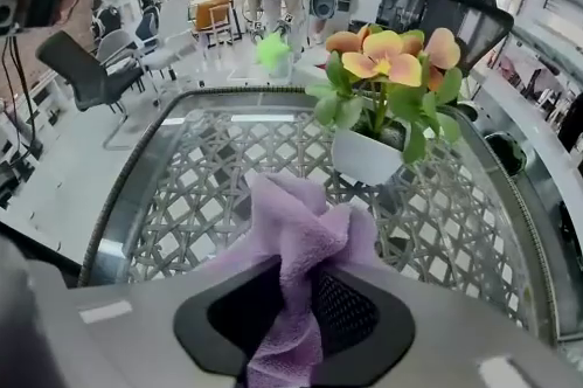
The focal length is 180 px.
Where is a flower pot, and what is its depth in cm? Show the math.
Location: (361, 158)
Opposite edges: (332, 146), (394, 171)
Size in pixels = sqrt((394 - 332)^2 + (171 - 146)^2) = 67 px
True size: about 6.4 cm
Distance from the camera = focal length * true size / size in pixels = 180 * 6.4 / 67 = 17.2 cm
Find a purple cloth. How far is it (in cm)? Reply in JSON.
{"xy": [293, 226], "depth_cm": 9.9}
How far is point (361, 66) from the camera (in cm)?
11.0
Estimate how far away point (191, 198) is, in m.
0.18
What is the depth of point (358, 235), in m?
0.11
